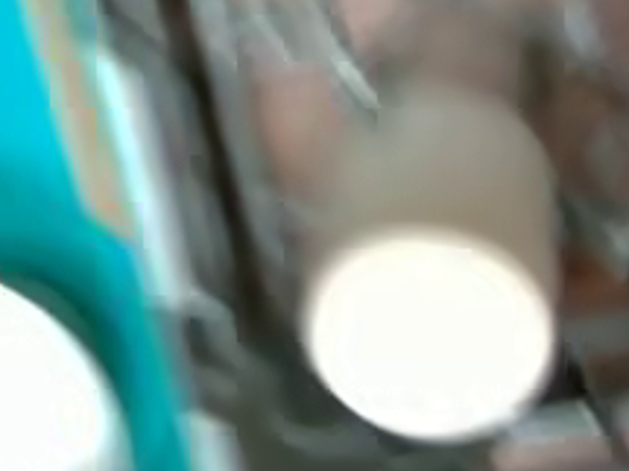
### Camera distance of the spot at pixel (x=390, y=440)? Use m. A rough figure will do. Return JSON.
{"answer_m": 0.28}

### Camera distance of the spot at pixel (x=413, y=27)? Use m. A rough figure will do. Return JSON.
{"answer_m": 0.31}

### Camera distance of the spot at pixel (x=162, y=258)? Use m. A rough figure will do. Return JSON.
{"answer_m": 0.24}

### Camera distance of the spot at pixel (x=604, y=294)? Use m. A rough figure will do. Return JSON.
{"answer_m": 0.33}

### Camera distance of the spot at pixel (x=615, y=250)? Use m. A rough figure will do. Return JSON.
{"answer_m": 0.32}

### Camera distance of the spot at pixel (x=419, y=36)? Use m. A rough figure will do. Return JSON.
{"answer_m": 0.31}

